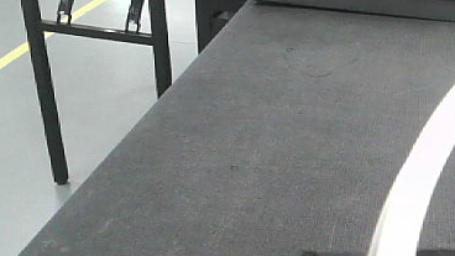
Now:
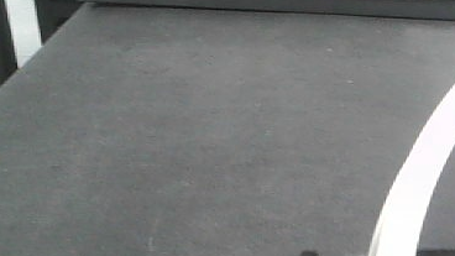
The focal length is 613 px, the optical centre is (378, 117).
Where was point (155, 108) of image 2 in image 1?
[320, 113]
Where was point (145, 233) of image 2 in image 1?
[322, 245]
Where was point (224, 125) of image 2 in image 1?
[388, 137]
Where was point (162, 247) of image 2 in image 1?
out of view
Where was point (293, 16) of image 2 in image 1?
[447, 25]
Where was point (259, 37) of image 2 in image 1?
[414, 46]
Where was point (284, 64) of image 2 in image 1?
[442, 76]
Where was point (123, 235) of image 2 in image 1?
[301, 245]
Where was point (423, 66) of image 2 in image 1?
out of view
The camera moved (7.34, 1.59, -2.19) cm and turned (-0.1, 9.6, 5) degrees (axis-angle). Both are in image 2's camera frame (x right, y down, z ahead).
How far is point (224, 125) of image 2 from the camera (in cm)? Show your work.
Same point in image 1: (388, 137)
Lens distortion: small
Corrected for the turn = (388, 137) rotated by (0.1, -9.6, -5) degrees = (286, 140)
Disparity in x = 286 - 224 = 62 px
Pixels from centre = 286 - 378 = -92 px
Depth = (focal length * move right - pixels from centre * move ahead) / disparity = (613 * 7.34 - (-92) * (-2.19)) / 62 = (4499.42 - 201.48) / 62 = 4297.94 / 62 = 69.3 cm
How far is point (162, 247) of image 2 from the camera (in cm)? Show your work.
Same point in image 1: out of view, so can't triangulate
Estimated depth: about 49.9 cm
